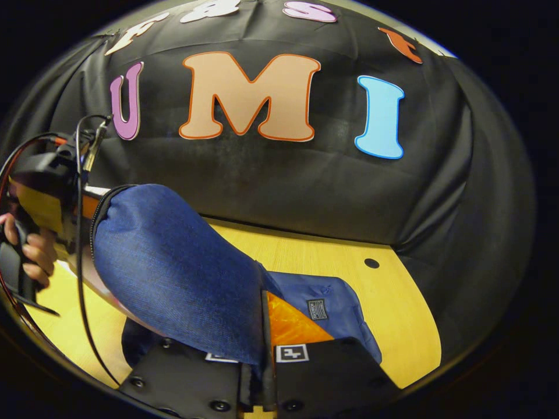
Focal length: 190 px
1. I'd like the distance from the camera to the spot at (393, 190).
19.5 inches
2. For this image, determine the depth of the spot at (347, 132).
17.0 inches
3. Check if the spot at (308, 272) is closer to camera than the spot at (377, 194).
yes
